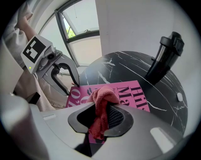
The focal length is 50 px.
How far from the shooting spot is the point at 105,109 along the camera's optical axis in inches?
3.71

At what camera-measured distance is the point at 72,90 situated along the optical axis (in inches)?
5.96

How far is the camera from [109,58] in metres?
0.31

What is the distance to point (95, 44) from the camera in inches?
34.49

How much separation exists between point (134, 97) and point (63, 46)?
1.71m

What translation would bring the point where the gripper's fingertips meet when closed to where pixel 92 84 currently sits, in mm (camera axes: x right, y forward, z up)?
(-25, 88, 32)

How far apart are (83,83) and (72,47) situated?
1371mm

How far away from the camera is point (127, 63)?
25.4 cm

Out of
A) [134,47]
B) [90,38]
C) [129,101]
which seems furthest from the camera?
[90,38]

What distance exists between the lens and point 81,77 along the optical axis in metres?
0.23

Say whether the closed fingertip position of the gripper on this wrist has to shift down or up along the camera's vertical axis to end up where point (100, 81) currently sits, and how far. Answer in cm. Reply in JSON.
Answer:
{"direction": "up", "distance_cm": 4.5}

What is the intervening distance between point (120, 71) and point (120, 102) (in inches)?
5.97

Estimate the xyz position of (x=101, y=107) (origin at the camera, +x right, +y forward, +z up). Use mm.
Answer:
(2, 94, -62)

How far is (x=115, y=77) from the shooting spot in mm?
203

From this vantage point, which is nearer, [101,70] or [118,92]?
[118,92]

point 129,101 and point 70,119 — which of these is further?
point 129,101

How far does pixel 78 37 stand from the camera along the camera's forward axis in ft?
2.55

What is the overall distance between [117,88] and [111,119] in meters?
0.09

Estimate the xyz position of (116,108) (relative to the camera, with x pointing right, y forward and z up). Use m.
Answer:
(0.027, 0.067, -0.048)

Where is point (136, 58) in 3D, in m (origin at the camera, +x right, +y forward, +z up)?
(0.263, 0.280, 0.150)

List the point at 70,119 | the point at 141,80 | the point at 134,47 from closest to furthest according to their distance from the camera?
the point at 70,119 < the point at 141,80 < the point at 134,47

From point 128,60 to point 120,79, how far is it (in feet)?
0.59

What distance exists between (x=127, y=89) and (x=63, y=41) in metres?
1.57

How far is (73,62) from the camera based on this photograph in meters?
0.13

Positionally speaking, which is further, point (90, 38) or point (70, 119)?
point (90, 38)

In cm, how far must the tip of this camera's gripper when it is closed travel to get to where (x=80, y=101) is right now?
5.5

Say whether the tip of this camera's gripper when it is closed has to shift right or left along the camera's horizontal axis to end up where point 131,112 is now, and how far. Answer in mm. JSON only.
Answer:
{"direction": "right", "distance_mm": 51}
